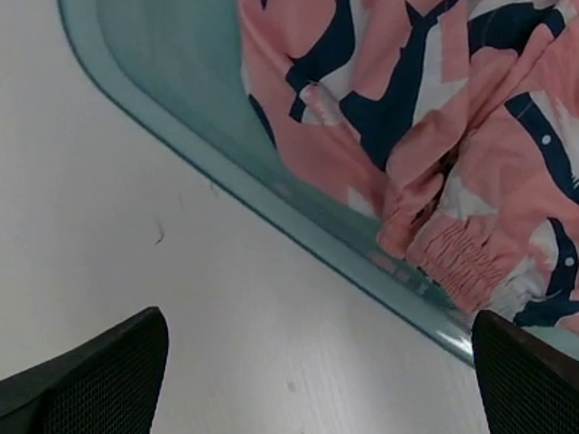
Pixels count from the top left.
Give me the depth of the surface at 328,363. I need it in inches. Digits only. 12.9
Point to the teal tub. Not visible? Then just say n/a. 136,67
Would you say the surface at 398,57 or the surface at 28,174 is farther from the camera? surface at 28,174
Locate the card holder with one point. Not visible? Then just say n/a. n/a
